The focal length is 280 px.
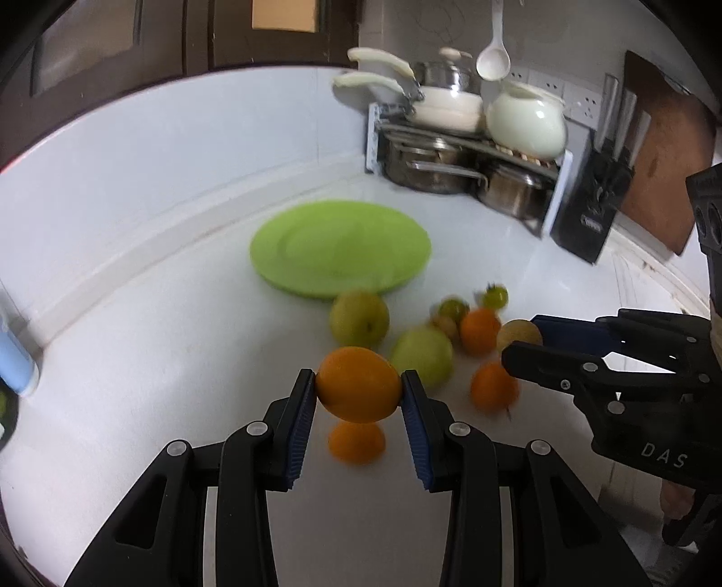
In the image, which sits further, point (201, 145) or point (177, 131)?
point (201, 145)

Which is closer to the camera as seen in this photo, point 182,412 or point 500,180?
point 182,412

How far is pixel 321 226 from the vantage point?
0.381m

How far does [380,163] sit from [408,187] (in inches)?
4.02

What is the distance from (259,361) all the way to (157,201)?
0.949ft

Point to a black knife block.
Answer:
[586, 216]

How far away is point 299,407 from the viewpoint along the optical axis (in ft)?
0.305

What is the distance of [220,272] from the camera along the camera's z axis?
313 mm

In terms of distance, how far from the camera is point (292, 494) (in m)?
0.148

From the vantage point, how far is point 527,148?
1.127 feet

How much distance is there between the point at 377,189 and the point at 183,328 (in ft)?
1.400

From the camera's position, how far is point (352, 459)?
0.154m

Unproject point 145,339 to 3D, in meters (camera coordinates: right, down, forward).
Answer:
(-0.226, 0.035, 0.231)

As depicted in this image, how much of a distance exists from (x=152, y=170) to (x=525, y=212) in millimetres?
640

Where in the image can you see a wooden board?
(664, 180)

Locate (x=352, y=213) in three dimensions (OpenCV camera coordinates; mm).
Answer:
(-8, -139, 401)

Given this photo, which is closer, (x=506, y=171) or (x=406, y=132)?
(x=506, y=171)

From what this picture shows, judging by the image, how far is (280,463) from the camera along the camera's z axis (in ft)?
0.222

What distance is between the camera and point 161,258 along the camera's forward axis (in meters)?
0.331
